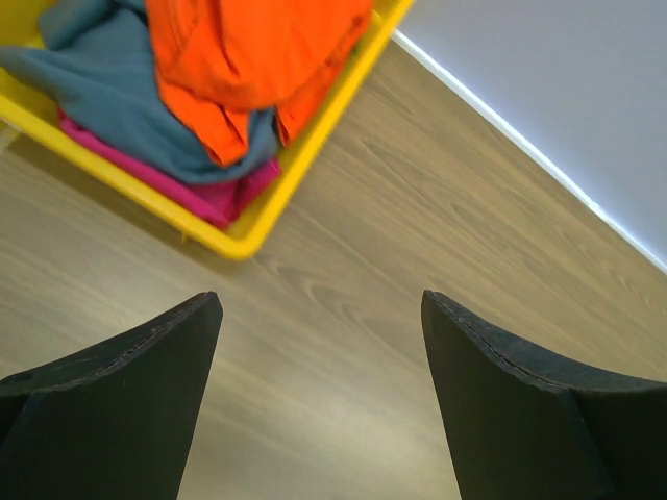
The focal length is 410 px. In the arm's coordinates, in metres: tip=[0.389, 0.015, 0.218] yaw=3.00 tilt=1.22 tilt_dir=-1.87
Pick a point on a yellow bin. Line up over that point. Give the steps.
Yellow bin: pixel (253, 224)
Where the gripper would land: (227, 344)
Error right in the image ~ 0.003 m
Error up in the image ~ 0.082 m
Image right, in the arm's axes = (cos(yaw), sin(yaw)) = (cos(3.00), sin(3.00)) = (-0.990, 0.141)
Image up, in the arm's axes = (-sin(yaw), cos(yaw)) = (-0.141, -0.990)
Move = error right * image right + error up * image up = 0.003 * (-0.990, 0.141) + 0.082 * (-0.141, -0.990) = (-0.015, -0.081) m
Target = tip + move = (0.389, 0.015) + (-0.015, -0.081) = (0.374, -0.066) m
Distance to move = sqrt((-0.015)**2 + (-0.081)**2) = 0.082 m
Lined up before moving (within 0.02 m)? 0.082 >= 0.02, so no
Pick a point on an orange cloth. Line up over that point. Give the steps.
Orange cloth: pixel (232, 57)
Where the gripper would land: (227, 344)
Error right in the image ~ -0.029 m
Error up in the image ~ 0.174 m
Image right, in the arm's axes = (cos(yaw), sin(yaw)) = (cos(3.00), sin(3.00)) = (-0.990, 0.141)
Image up, in the arm's axes = (-sin(yaw), cos(yaw)) = (-0.141, -0.990)
Move = error right * image right + error up * image up = -0.029 * (-0.990, 0.141) + 0.174 * (-0.141, -0.990) = (0.004, -0.176) m
Target = tip + move = (0.389, 0.015) + (0.004, -0.176) = (0.393, -0.161) m
Distance to move = sqrt(0.004**2 + (-0.176)**2) = 0.176 m
Lined up before moving (within 0.02 m)? 0.176 >= 0.02, so no
